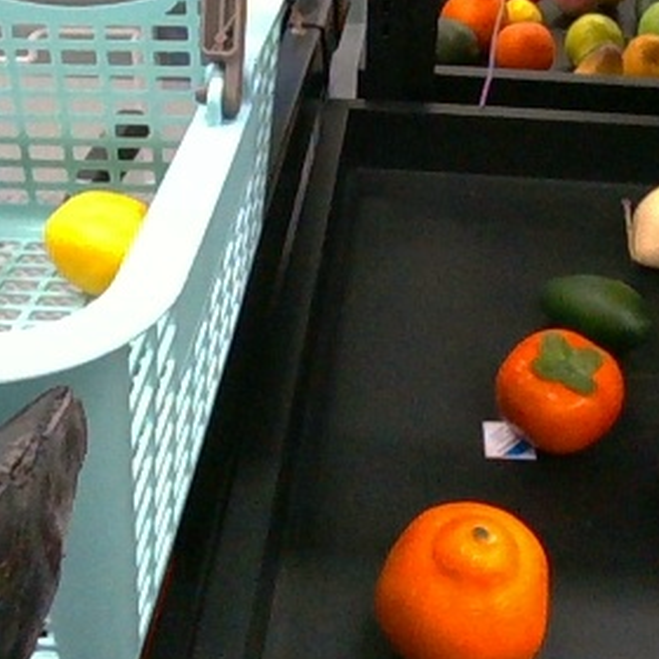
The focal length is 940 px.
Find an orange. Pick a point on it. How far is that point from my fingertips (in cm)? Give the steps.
Where the fingertips would meet: pixel (455, 427), depth: about 10.2 cm
Orange: pixel (460, 589), depth: about 45.6 cm
Forward = object depth - fingertip depth = 45.6 - 10.2 = 35.4 cm
Right of the fingertips: about 3.4 cm
Down from the fingertips: about 15.4 cm
Total distance = sqrt(forward^2 + right^2 + down^2) = sqrt(35.4^2 + 3.4^2 + 15.4^2) = 38.8 cm
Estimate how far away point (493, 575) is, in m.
0.456
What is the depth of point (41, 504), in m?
0.089
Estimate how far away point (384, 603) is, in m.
0.480
